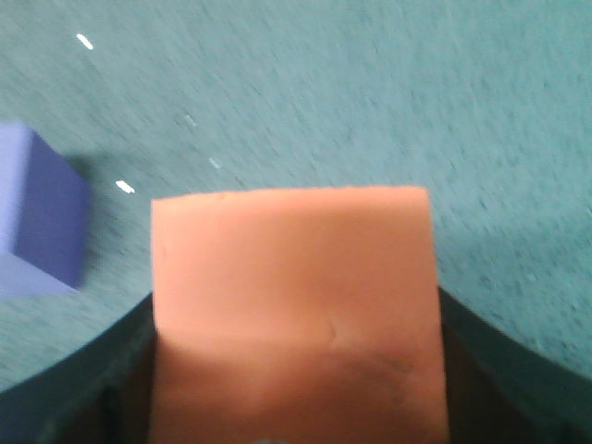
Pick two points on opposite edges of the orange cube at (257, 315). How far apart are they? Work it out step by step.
Actual size ~ 5.5 cm
Opposite edges: (154, 315), (439, 315)
Size in pixels = 439 - 154 = 285 px
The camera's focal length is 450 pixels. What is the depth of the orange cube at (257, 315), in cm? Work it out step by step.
Depth = focal length * actual size / size in pixels = 450 * 5.5 / 285 = 8.7 cm
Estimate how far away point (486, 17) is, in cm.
30.3
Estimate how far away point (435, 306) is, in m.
0.089
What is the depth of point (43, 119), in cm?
27.9
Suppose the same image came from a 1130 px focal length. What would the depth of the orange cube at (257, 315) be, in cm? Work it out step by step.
Depth = focal length * actual size / size in pixels = 1130 * 5.5 / 285 = 21.8 cm
